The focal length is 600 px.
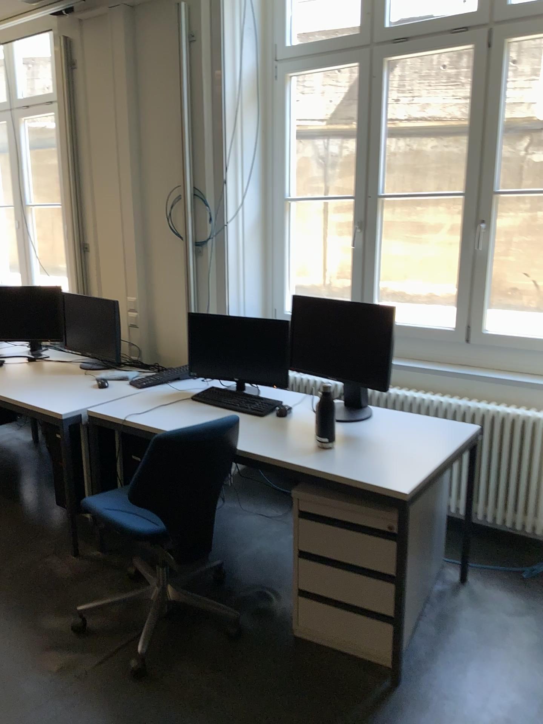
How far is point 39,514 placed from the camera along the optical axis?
331cm

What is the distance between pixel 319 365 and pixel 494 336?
3.36 ft

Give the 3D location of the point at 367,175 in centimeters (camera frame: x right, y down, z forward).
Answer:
(54, -99, 334)

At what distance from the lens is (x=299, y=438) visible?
2.41 meters

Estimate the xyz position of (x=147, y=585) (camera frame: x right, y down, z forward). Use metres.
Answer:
(-0.50, 0.93, 2.42)

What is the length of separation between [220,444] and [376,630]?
887mm

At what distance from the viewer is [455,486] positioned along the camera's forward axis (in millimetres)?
2768

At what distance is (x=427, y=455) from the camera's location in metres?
2.29

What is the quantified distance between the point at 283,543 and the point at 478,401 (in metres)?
1.24

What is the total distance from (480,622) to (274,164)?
276 cm

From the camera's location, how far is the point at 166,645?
229 cm

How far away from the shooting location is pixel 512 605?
8.36 ft

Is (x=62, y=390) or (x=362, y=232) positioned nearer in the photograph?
(x=62, y=390)

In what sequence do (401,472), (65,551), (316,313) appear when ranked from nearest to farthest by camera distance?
(401,472) < (316,313) < (65,551)

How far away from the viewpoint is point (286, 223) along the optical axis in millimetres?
3945

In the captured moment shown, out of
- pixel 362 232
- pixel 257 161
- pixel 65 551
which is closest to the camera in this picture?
pixel 65 551

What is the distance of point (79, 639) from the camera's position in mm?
2328

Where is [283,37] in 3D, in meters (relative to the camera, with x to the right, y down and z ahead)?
(0.07, -1.84, 3.49)

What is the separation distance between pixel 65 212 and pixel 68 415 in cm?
172

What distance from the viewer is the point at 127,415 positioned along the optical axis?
2.62 metres

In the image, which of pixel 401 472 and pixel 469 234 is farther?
pixel 469 234

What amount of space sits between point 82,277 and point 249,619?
252 centimetres

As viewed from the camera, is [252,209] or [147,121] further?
[252,209]
